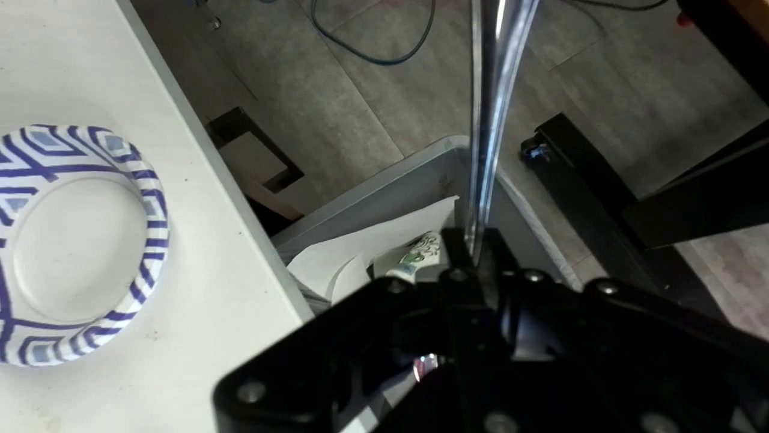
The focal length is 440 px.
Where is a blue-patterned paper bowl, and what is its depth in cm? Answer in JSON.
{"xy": [84, 212], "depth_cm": 30.5}
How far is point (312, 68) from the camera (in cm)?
126.6
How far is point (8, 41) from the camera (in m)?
0.34
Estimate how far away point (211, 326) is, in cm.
28.6
